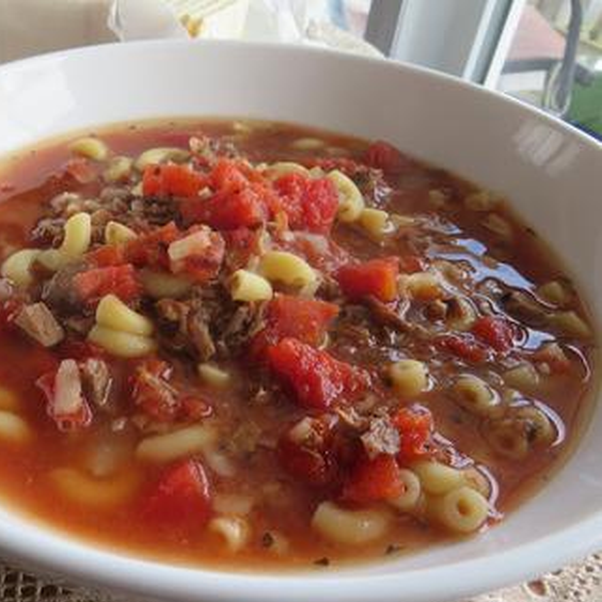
(1) How far away from the viewer does the point at column 204, row 294 sit?
Solution: Around 12.2 inches.
(2) If I'm looking through this camera, how far away is the macaroni piece located at column 121, row 341?
Solution: Around 11.9 inches.
(3) Measure the diced tomato chunk located at column 315, row 373 to the point at column 204, row 294, straight line.
Solution: Around 1.4 inches.
(4) Between the point at column 273, row 292 and the macaroni piece located at column 121, row 341, how far is it?
Solution: Around 1.5 inches.
(5) How far into the scene is the diced tomato chunk located at column 315, row 373, counting from the camera?
Solution: Around 11.5 inches.
